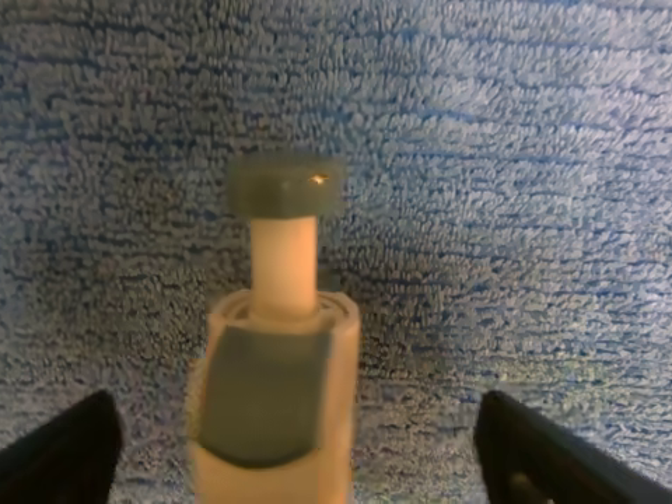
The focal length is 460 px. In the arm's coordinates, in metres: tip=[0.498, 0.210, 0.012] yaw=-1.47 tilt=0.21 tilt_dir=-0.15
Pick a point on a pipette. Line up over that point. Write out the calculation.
Pipette: at (273, 406)
Where the gripper would land: (287, 421)
Offset right in the picture: about -0.002 m
Offset up in the picture: about 0.012 m
Picture right, in the arm's axes = (cos(yaw), sin(yaw)) = (cos(-1.47), sin(-1.47)) = (0.101, -0.995)
Picture up, in the arm's axes = (-sin(yaw), cos(yaw)) = (0.995, 0.101)
Move = offset right * picture right + offset up * picture up = -0.002 * (0.101, -0.995) + 0.012 * (0.995, 0.101) = (0.012, 0.003) m
Goal = tip + move = (0.498, 0.210) + (0.012, 0.003) = (0.510, 0.213) m
Length of the move = sqrt(0.012^2 + 0.003^2) = 0.012 m
Lined up already (within 0.02 m)? 0.012 < 0.02, so yes
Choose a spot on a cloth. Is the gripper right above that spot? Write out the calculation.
Cloth: at (548, 167)
Where the gripper would land: (287, 421)
Offset right in the picture: about 0.055 m
Offset up in the picture: about 0.053 m
Picture right, in the arm's axes = (cos(yaw), sin(yaw)) = (cos(-1.47), sin(-1.47)) = (0.101, -0.995)
Picture up, in the arm's axes = (-sin(yaw), cos(yaw)) = (0.995, 0.101)
Move = offset right * picture right + offset up * picture up = 0.055 * (0.101, -0.995) + 0.053 * (0.995, 0.101) = (0.058, -0.049) m
Goal = tip + move = (0.498, 0.210) + (0.058, -0.049) = (0.556, 0.161) m
Length of the move = sqrt(0.058^2 + (-0.049)^2) = 0.076 m
Lined up (within 0.02 m)? 0.076 >= 0.02, so no
